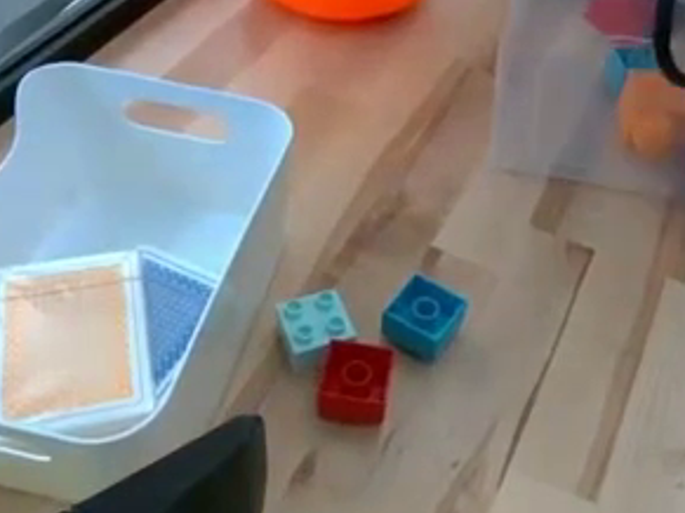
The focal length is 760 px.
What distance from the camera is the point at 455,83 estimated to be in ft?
1.77

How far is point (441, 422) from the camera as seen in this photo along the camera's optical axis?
36.1 cm

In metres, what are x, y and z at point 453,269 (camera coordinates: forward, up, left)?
(0.426, -0.008, -0.063)

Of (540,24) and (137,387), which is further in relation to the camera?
(540,24)

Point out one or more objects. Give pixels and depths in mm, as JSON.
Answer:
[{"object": "white tray", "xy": [224, 135], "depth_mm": 435}]

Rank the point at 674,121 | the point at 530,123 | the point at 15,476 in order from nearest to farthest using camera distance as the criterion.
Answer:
the point at 15,476
the point at 674,121
the point at 530,123

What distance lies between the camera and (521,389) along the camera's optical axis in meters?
0.37

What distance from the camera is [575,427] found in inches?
14.16

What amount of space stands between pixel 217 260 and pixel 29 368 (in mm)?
119

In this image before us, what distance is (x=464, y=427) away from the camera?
0.36 meters

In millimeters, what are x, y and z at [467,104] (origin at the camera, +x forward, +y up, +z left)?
(525, 104, -86)

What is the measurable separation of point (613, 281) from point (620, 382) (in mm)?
69

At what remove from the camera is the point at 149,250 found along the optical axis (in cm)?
39.7

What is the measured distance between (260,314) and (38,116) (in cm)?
14.6

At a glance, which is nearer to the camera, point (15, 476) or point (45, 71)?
point (15, 476)

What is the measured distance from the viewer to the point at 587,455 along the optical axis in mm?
350

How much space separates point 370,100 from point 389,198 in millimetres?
96

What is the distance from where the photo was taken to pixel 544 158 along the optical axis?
1.535 feet
